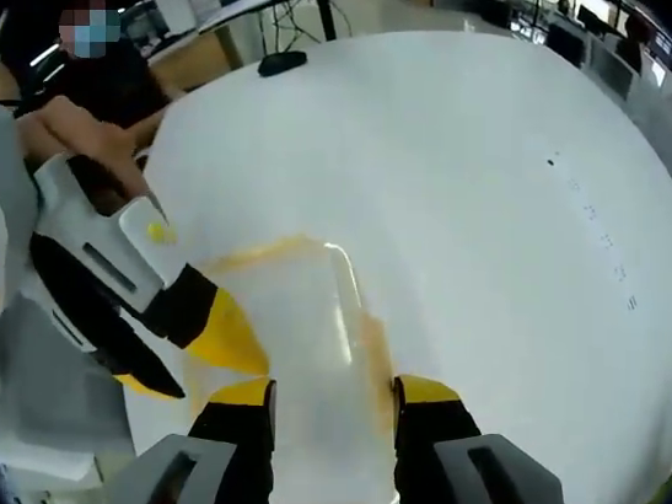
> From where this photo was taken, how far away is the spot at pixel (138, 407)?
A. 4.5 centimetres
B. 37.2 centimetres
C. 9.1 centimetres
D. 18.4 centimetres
D. 18.4 centimetres
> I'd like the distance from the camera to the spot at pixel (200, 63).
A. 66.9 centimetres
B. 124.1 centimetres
B. 124.1 centimetres
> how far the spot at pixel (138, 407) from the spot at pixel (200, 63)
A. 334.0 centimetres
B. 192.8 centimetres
B. 192.8 centimetres
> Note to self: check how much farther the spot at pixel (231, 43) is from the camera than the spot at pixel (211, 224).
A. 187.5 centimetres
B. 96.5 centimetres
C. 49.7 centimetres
B. 96.5 centimetres
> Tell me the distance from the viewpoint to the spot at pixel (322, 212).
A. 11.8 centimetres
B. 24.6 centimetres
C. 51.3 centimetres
B. 24.6 centimetres
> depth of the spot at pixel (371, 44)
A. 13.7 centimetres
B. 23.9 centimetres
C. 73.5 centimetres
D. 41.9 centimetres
D. 41.9 centimetres
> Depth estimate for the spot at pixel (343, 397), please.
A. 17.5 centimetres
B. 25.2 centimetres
A. 17.5 centimetres
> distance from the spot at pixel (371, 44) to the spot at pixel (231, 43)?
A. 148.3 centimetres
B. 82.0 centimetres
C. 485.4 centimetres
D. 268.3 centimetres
A. 148.3 centimetres
